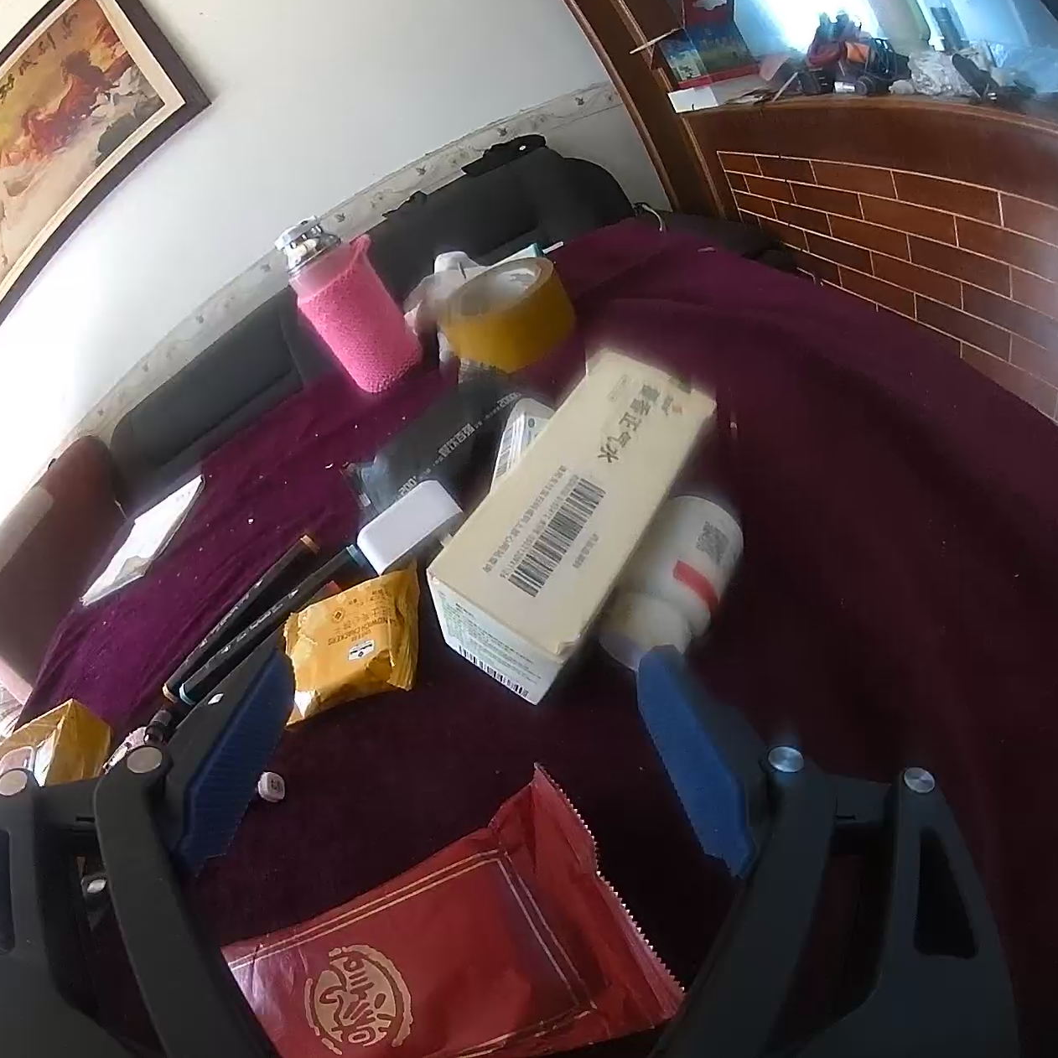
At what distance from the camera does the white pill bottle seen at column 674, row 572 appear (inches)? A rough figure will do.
6 in.

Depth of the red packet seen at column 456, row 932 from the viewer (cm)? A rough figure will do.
10 cm.

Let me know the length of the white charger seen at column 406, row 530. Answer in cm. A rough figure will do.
5 cm.

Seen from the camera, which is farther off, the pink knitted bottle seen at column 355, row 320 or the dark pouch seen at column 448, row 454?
The pink knitted bottle.

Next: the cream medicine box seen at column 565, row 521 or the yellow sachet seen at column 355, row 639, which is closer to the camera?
The cream medicine box.

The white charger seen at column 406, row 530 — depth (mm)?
235 mm.

